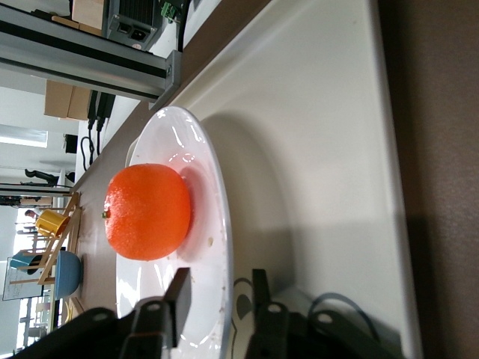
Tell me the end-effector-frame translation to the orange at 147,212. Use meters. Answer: It's 0.052 meters to the left, 0.035 meters up and 0.036 meters forward.
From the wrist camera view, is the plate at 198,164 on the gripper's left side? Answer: Yes
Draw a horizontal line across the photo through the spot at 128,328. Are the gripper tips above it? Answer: Yes.
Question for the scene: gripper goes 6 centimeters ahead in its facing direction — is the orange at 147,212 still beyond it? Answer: No
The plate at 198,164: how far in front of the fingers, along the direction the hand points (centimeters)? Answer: Still 5.7 centimeters.
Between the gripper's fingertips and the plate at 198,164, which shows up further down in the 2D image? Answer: The gripper's fingertips are further down in the 2D image.
